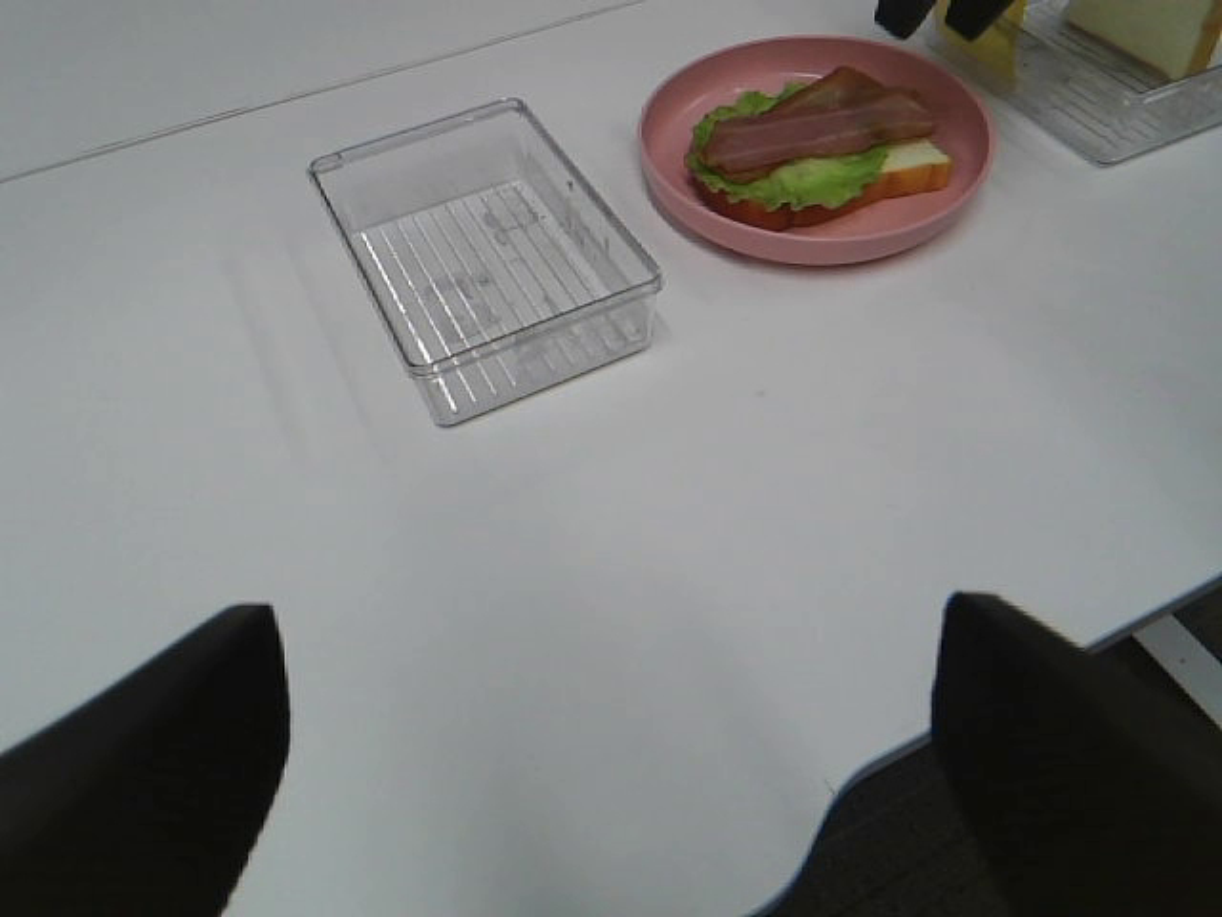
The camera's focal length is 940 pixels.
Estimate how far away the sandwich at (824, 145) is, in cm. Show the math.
Physical size ≈ 14.7 cm
Edge pixels: (694, 183), (930, 115)
Size in pixels = √((930 - 694)² + (183 - 115)²) = 246 px
Depth = focal length · physical size / size in pixels = 940 · 14.7 / 246 = 56.2 cm
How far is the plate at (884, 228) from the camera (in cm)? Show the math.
Physical size ≈ 20.3 cm
Edge pixels: (642, 150), (993, 150)
Size in pixels = 993 - 642 = 351 px
Depth = focal length · physical size / size in pixels = 940 · 20.3 / 351 = 54.4 cm
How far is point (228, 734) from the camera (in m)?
0.103
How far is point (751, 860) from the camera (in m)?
0.332
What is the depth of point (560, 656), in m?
0.385
